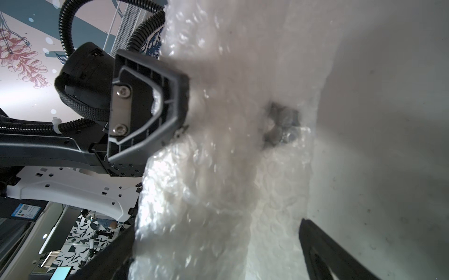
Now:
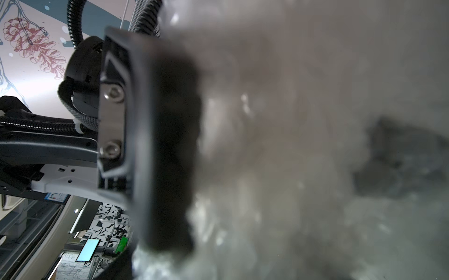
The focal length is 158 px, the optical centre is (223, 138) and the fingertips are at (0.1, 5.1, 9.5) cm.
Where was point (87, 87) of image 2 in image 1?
[80, 83]
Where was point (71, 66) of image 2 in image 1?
[68, 65]
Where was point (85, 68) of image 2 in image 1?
[81, 68]
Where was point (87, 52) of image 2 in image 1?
[84, 55]
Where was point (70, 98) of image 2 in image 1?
[64, 90]
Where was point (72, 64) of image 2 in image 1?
[69, 64]
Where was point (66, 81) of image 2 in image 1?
[62, 76]
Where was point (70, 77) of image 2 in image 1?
[66, 73]
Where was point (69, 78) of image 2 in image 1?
[65, 73]
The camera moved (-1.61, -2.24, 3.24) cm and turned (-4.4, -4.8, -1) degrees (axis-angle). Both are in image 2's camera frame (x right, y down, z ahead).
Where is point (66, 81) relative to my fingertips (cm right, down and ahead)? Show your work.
Same point in image 1: (62, 76)
Lens distortion: small
Corrected for the turn = (62, 76) rotated by (4.4, 4.8, 1) degrees = (83, 64)
Disparity in x = 83 - 66 = 17 px
Pixels from centre = 83 - 223 = -140 px
Depth = (focal length * move right - pixels from centre * move ahead) / disparity = (158 * (-1.61) - (-140) * 3.24) / 17 = (-254.38 - (-453.6)) / 17 = 199.22 / 17 = 11.7 cm
Right of the camera: about -11.6 cm
Down from the camera: about -4.0 cm
From the fingertips = (right, down, depth) - fingertips = (-11.6, -4.0, 11.7) - (0.1, 5.1, 9.5) = (-11.7, -9.1, 2.2) cm
Between the fingers? no
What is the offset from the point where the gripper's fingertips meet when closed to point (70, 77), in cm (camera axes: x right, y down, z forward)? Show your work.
Same point in image 1: (66, 73)
Lens distortion: small, but non-square pixels can throw off triangulation
Depth by eye: about 12.6 cm
Right of the camera: about -12.3 cm
Down from the camera: about -4.6 cm
From the fingertips = (right, down, depth) - fingertips = (-12.3, -4.6, 12.6) - (0.1, 5.1, 9.5) = (-12.4, -9.7, 3.1) cm
Between the fingers? no
